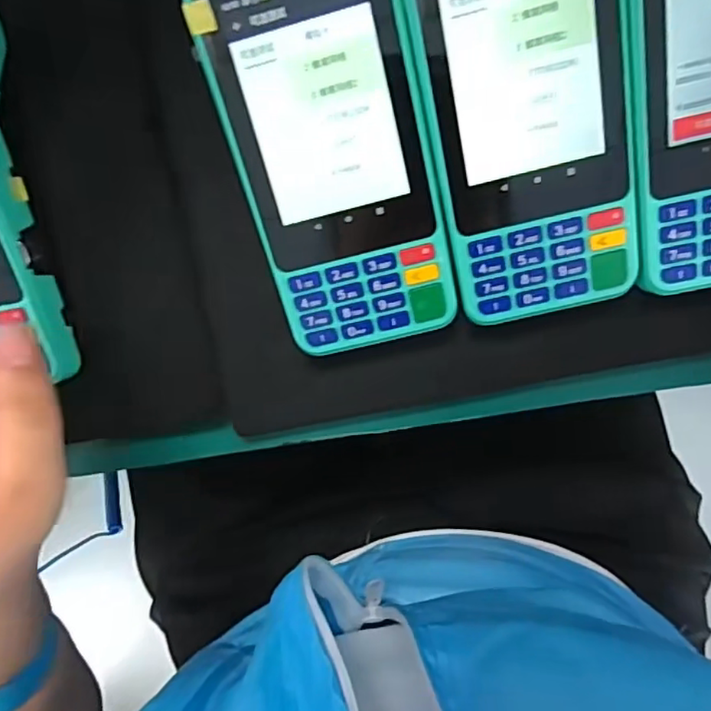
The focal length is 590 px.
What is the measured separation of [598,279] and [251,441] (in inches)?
6.98

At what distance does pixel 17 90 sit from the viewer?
28.3cm

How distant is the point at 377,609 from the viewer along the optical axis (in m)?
0.276

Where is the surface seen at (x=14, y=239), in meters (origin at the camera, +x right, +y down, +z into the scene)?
(-0.144, -0.048, 0.259)

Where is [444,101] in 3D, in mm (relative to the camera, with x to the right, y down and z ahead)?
(33, -93, 226)

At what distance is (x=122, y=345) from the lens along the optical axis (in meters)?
0.283

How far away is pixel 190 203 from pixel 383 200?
9.7 centimetres

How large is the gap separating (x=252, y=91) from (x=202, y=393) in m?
0.138

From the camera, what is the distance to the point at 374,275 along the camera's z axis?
24.9 centimetres

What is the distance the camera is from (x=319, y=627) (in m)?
0.200

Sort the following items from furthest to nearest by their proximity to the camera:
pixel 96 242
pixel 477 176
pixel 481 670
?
pixel 96 242 > pixel 477 176 > pixel 481 670

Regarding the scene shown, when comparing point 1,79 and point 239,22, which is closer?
point 239,22

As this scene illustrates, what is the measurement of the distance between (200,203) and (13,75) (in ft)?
0.333

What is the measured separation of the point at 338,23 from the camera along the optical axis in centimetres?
21.8

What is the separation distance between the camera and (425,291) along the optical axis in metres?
0.251

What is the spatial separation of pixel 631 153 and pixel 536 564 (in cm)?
25.6

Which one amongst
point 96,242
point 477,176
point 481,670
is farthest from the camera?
point 96,242

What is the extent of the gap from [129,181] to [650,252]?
226 millimetres

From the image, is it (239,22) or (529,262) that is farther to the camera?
(529,262)

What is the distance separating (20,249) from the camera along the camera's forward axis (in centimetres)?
26.1

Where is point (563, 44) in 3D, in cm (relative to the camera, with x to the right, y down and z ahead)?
(7.4, -10.9, 21.6)

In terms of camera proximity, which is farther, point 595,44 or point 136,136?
point 136,136

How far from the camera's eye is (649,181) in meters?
0.229
